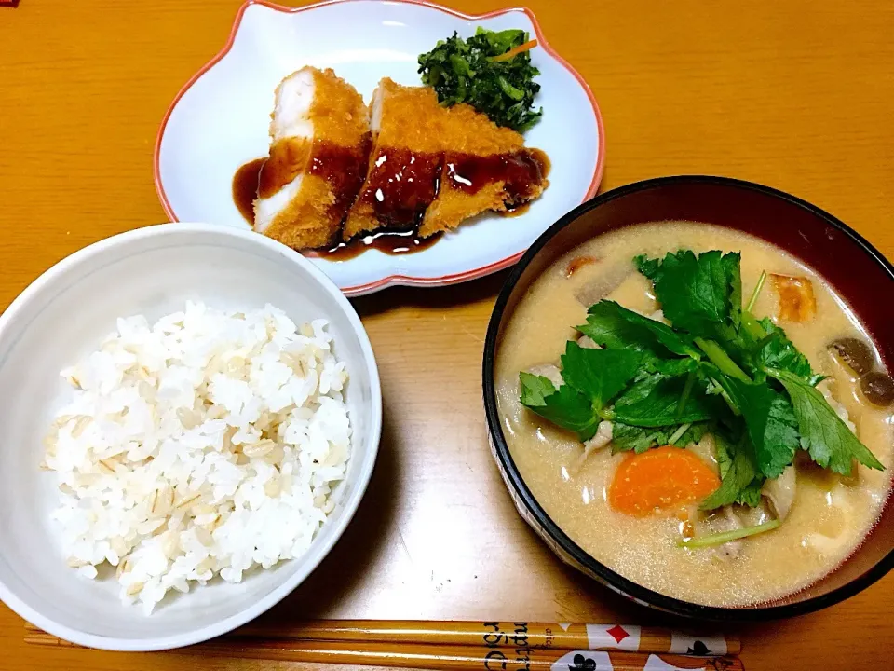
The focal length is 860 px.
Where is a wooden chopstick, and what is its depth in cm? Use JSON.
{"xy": [497, 635], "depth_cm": 26.4}
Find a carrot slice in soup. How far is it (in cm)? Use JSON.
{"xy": [660, 481], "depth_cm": 24.8}
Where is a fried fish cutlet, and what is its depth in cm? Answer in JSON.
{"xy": [440, 164], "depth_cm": 34.2}
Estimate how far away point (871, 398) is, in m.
0.264
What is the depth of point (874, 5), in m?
0.372
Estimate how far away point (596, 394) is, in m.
0.246
